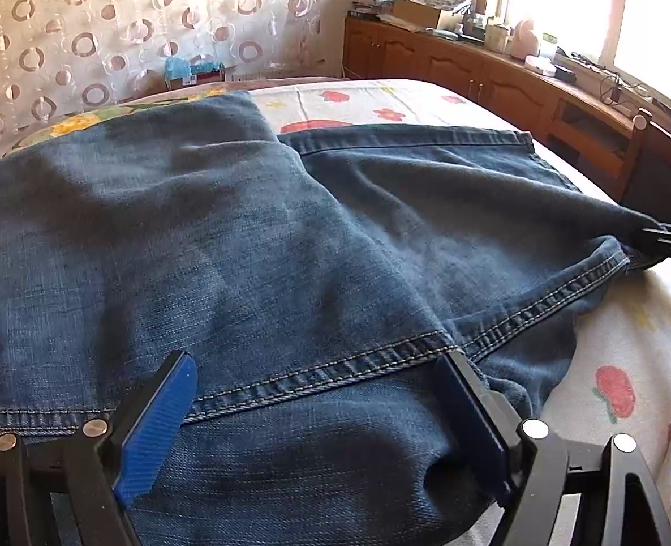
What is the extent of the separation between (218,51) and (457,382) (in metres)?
2.211

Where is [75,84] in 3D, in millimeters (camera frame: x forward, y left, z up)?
(1354, 1451, 1067)

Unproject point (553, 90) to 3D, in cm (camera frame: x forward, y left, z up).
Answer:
(104.0, -86.8, 70.4)

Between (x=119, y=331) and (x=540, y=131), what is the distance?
5.013 ft

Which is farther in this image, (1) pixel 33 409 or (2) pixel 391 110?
(2) pixel 391 110

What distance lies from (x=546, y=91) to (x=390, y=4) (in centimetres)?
114.1

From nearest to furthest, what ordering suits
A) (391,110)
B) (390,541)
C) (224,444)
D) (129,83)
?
(390,541), (224,444), (391,110), (129,83)

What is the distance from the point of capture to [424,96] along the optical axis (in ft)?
1.402

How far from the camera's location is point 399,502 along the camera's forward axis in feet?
0.285

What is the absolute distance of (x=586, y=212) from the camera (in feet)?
0.669

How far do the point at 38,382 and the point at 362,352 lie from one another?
130 millimetres

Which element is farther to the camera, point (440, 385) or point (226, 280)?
point (226, 280)

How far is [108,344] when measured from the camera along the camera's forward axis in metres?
0.114

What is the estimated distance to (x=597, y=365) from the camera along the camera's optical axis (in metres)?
0.157

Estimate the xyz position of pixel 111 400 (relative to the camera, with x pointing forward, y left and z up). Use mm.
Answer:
(102, 80, -47)

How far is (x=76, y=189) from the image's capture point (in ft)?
0.481

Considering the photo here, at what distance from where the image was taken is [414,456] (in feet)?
0.307

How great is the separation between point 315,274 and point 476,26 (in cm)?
207.9

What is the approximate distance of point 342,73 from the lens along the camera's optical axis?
2144 mm

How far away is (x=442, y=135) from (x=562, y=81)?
151.1cm

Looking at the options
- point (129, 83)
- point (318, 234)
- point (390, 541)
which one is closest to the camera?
point (390, 541)

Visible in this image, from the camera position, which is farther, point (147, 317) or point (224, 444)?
point (147, 317)

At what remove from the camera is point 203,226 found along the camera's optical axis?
0.150 meters
